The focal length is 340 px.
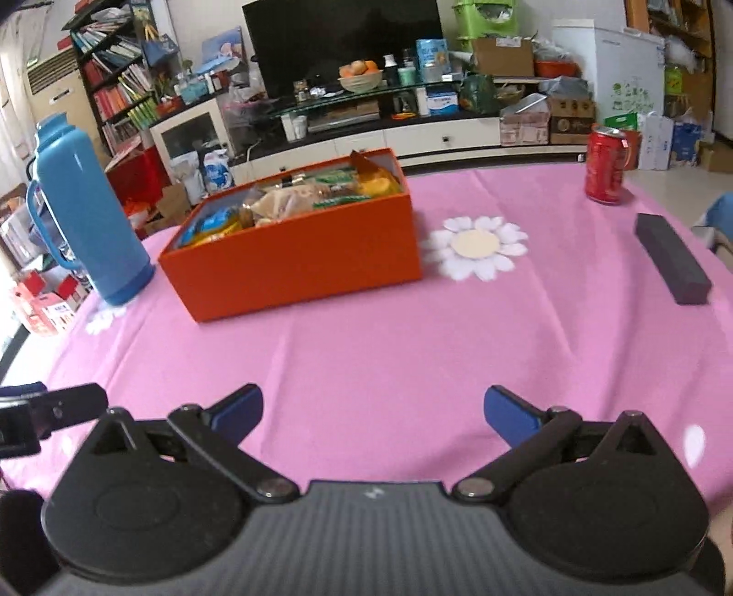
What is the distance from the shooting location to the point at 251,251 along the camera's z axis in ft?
1.057

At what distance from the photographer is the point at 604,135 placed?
363 mm

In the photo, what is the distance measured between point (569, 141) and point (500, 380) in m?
1.707

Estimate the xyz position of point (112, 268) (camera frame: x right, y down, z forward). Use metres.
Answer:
(-0.447, -0.062, 0.444)

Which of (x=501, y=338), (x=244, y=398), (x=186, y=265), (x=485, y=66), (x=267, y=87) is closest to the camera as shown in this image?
(x=244, y=398)

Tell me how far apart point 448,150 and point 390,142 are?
0.284m

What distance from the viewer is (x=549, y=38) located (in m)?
1.358

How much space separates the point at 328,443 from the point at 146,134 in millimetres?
2053

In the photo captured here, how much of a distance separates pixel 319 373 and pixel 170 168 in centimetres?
188.8

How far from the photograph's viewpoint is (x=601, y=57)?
1.080 meters

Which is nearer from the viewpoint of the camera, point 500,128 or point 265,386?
point 265,386

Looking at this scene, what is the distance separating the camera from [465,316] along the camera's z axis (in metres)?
0.313

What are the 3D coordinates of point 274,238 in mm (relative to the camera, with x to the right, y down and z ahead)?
(-100, -64, 315)

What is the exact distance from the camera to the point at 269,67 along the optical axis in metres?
1.445

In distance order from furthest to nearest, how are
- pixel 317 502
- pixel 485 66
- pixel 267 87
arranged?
pixel 267 87, pixel 485 66, pixel 317 502

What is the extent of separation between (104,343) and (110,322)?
55 mm

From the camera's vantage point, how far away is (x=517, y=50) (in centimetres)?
123.0

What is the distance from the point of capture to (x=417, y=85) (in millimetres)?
1356

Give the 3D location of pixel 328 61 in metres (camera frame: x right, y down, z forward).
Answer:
(-0.257, -1.270, 1.435)

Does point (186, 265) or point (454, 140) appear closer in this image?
point (186, 265)

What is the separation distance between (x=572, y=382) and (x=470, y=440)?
9.7cm

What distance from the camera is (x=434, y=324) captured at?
0.313 m

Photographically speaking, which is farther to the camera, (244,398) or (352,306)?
(352,306)
